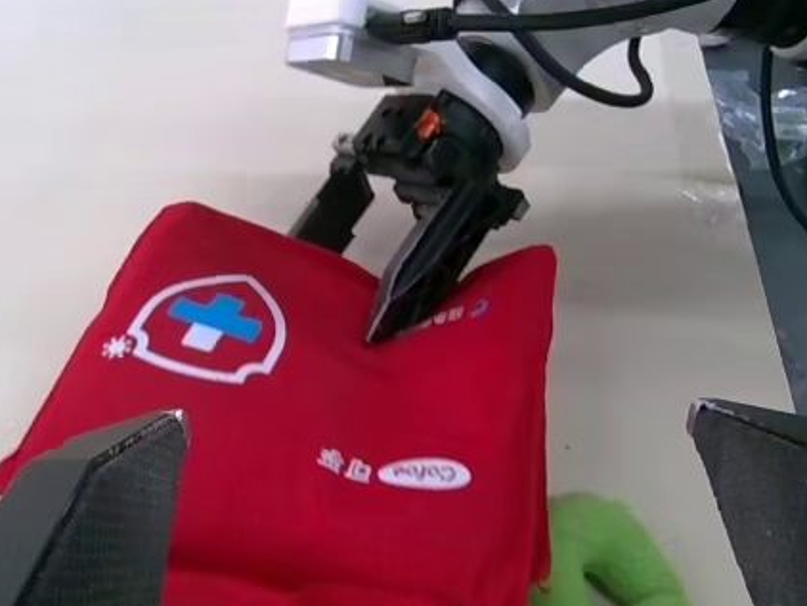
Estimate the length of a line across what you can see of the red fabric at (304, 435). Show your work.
Actual size ≈ 16.4 cm
Edge pixels: (44, 404), (543, 465)
Size in the image = sqrt((543 - 44)^2 + (465 - 404)^2) = 503 px
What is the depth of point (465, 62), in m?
0.286
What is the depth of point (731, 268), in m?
0.352
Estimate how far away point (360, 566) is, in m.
0.215
